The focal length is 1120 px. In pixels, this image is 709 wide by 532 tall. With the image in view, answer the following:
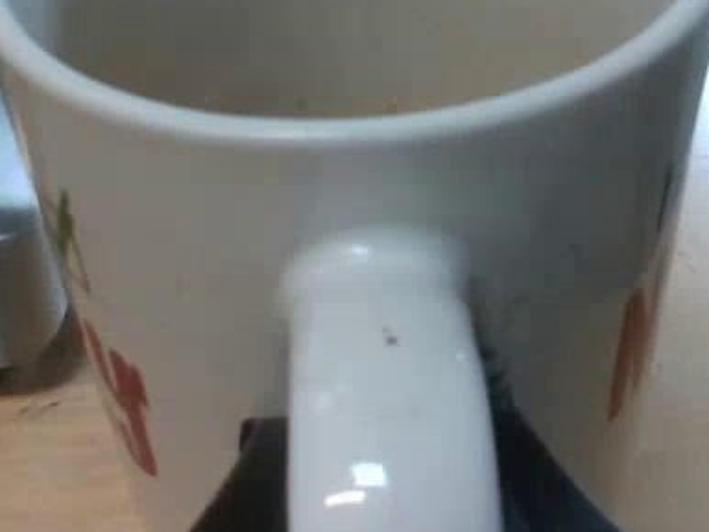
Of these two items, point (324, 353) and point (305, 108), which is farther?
point (305, 108)

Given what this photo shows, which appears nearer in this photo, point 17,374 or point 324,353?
point 324,353

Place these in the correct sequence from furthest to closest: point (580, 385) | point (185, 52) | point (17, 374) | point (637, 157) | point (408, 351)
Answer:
point (17, 374) > point (185, 52) > point (580, 385) > point (637, 157) > point (408, 351)

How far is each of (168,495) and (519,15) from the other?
0.267ft

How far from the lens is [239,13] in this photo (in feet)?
0.54

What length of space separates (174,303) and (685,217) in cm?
26.3

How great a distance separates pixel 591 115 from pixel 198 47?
7.5cm

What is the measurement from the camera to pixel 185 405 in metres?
0.13

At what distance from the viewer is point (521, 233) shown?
4.30 inches

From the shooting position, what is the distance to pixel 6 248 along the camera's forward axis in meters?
0.27

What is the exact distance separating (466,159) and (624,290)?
0.126ft

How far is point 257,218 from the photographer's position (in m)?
0.10

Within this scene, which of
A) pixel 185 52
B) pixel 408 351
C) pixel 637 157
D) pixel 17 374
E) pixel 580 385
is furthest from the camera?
pixel 17 374

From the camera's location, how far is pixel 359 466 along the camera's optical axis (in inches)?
3.27

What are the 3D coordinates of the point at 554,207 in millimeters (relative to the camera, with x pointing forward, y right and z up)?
(110, 20, 6)

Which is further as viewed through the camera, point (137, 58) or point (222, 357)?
point (137, 58)

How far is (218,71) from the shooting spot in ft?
0.55

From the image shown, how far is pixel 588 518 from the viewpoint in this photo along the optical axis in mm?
85

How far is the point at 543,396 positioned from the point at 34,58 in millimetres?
68

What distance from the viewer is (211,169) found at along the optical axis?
9.9cm

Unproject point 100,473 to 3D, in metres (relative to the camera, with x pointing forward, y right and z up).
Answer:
(0.279, -0.062, -0.051)

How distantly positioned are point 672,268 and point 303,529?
0.27 meters

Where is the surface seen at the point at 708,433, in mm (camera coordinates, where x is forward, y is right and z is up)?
(289, 90, -43)
